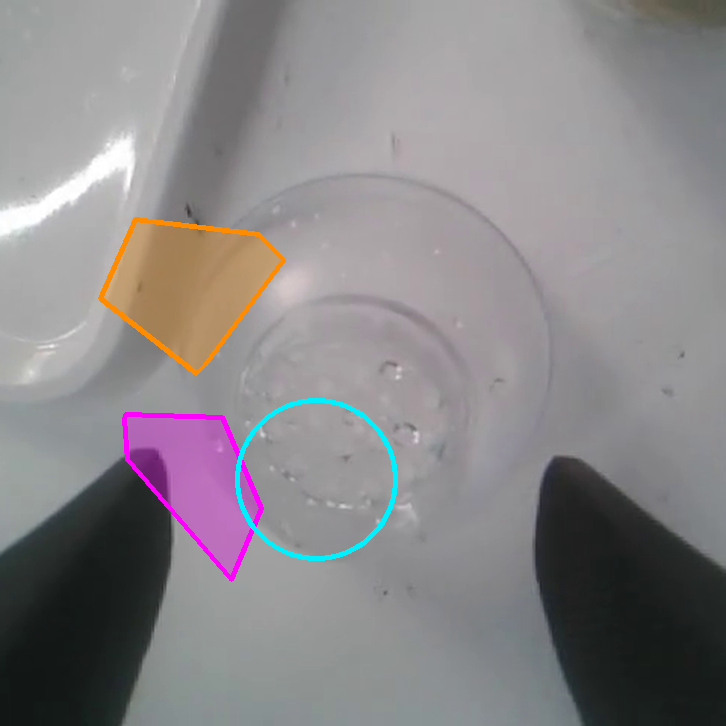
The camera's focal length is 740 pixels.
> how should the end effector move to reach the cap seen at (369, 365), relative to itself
right: 0.5 centimetres, up: 0.3 centimetres, forward: 6.5 centimetres
